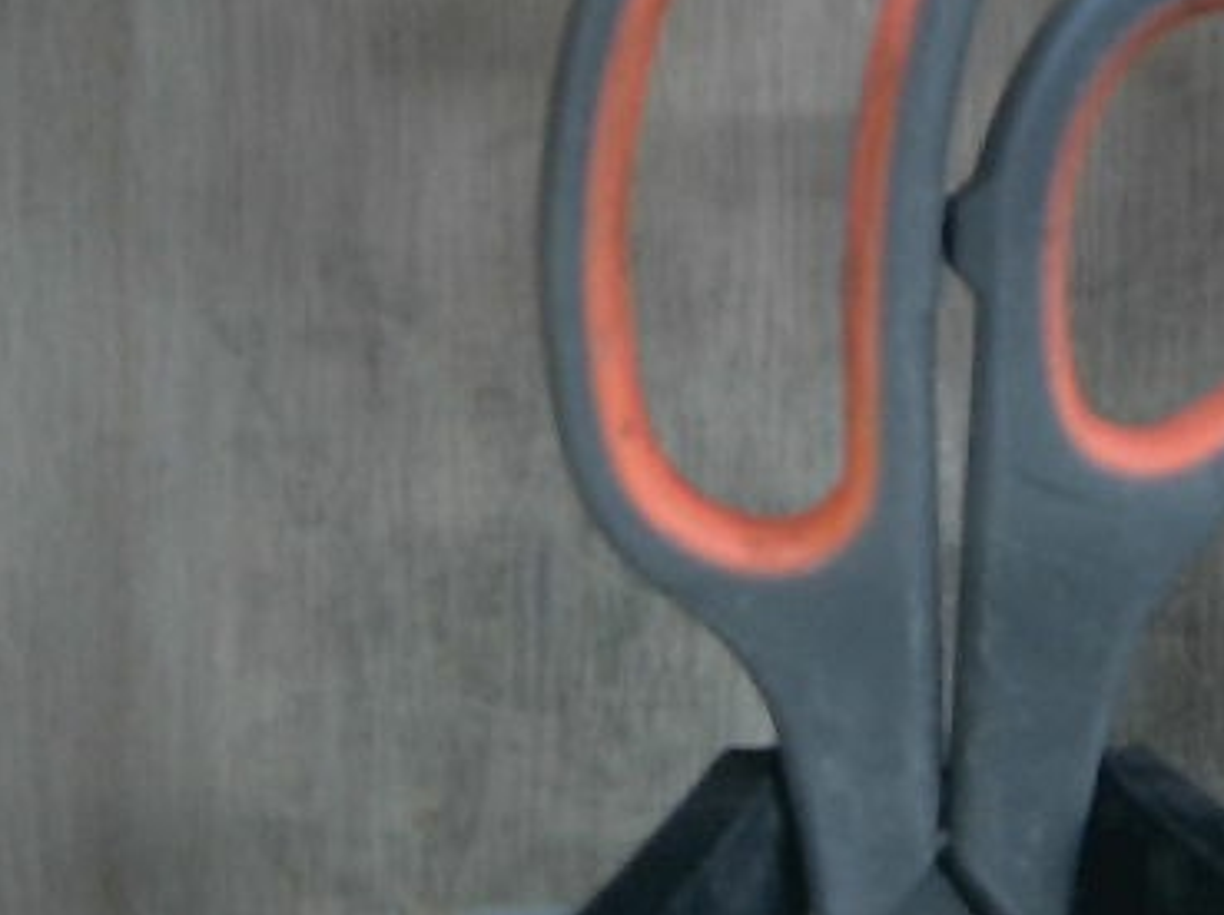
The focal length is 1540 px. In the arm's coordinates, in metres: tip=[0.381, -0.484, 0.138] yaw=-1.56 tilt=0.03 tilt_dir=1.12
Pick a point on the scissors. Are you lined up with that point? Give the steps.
Scissors: pixel (860, 658)
Going straight down, the gripper lands at: (931, 814)
Gap right in the picture ≈ -0.007 m
Gap up in the picture ≈ 0.026 m
Picture right, in the arm's axes = (cos(yaw), sin(yaw)) = (cos(-1.56), sin(-1.56)) = (0.011, -1.000)
Picture up, in the arm's axes = (-sin(yaw), cos(yaw)) = (1.000, 0.011)
Move = gap right × picture right + gap up × picture up = -0.007 × (0.011, -1.000) + 0.026 × (1.000, 0.011) = (0.026, 0.007) m
Goal = tip + move = (0.381, -0.484) + (0.026, 0.007) = (0.407, -0.477) m
Distance to move = √(0.026² + 0.007²) = 0.027 m
Lined up (within 0.02 m)? 0.027 ≥ 0.02, so no
